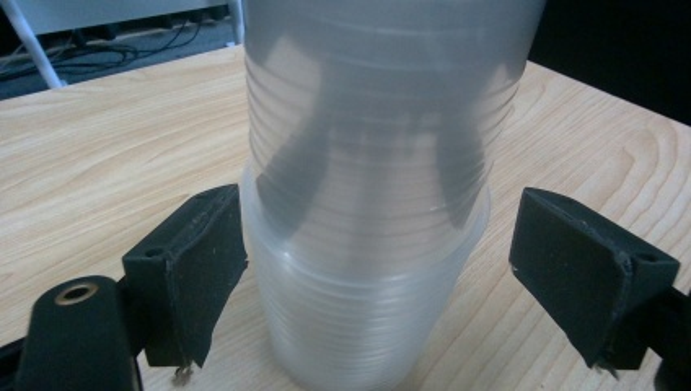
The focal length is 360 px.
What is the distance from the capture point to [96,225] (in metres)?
0.202

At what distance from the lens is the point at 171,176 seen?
23.4 centimetres

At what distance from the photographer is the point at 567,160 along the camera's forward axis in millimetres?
271

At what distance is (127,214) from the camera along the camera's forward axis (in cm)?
21.0

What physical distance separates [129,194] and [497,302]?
22.5cm

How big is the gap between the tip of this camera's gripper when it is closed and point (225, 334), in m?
0.098

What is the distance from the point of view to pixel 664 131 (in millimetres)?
311

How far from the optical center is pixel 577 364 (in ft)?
0.529

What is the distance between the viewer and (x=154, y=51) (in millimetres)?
1686

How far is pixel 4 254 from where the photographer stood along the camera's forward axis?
0.186 metres

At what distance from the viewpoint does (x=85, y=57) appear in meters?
1.594

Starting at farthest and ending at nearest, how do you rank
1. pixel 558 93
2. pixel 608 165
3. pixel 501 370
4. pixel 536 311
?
1. pixel 558 93
2. pixel 608 165
3. pixel 536 311
4. pixel 501 370

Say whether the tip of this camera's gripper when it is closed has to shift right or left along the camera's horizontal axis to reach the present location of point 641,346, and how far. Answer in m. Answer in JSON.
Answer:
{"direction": "right", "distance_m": 0.049}

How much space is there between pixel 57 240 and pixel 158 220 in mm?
52

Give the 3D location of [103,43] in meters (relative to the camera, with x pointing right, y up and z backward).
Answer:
(-1.183, 0.747, -1.714)

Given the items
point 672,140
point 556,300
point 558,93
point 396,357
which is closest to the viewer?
point 556,300

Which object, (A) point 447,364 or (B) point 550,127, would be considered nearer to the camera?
(A) point 447,364

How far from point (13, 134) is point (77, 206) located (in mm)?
106

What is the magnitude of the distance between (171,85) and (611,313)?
1.142 ft

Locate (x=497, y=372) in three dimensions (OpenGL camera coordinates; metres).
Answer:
(0.068, -0.079, -0.157)

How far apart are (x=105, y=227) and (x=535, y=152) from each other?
11.87 inches

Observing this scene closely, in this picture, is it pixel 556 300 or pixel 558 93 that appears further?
pixel 558 93

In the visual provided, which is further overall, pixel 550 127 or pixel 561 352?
pixel 550 127

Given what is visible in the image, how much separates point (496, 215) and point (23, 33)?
159.5cm

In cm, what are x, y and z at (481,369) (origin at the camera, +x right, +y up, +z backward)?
(6.1, -7.7, -15.7)

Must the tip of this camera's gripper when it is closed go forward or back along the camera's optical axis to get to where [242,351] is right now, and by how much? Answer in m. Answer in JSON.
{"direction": "forward", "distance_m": 0.044}

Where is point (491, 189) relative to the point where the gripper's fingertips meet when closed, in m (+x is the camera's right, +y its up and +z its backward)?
(0.091, 0.012, -0.129)
